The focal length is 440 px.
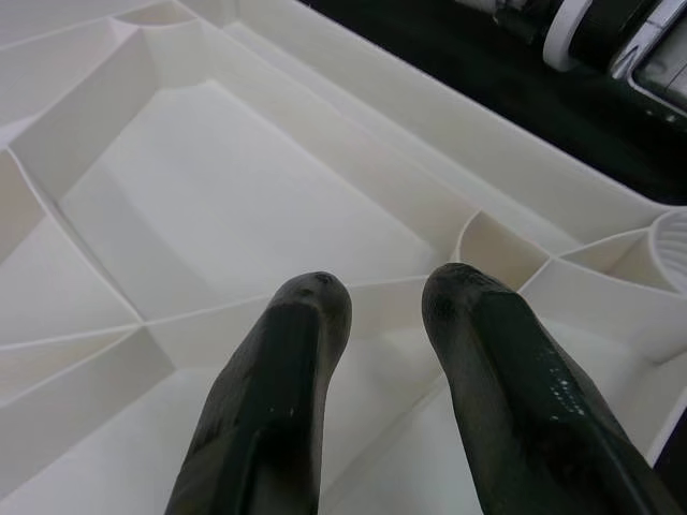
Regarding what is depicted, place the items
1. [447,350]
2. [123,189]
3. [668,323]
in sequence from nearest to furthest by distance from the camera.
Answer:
1. [447,350]
2. [668,323]
3. [123,189]

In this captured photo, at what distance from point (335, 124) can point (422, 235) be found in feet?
0.206

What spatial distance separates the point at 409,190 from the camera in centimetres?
17.5

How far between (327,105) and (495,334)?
0.485ft

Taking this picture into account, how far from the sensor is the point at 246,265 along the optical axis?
16.3 centimetres

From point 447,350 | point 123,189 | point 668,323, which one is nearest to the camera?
point 447,350

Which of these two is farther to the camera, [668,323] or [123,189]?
[123,189]

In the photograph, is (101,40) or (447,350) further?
(101,40)

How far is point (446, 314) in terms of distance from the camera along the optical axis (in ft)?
0.287

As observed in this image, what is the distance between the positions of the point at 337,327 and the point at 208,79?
0.612 feet

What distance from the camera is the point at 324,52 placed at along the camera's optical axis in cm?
23.4

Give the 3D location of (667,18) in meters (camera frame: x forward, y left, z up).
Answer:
(0.184, -0.136, 0.100)

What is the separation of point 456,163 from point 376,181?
0.163ft

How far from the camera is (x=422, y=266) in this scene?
0.171 meters

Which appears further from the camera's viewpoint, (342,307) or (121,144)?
(121,144)

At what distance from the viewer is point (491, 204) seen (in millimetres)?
199

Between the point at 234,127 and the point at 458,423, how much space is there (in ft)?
0.573

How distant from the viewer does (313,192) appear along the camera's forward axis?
0.187 m

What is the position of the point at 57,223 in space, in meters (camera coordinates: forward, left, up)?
(0.166, 0.110, 0.012)

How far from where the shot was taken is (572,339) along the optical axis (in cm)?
15.5

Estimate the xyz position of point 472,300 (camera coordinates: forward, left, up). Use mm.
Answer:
(77, -22, -8)

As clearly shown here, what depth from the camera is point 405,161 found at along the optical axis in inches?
6.87

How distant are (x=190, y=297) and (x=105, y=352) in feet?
0.113
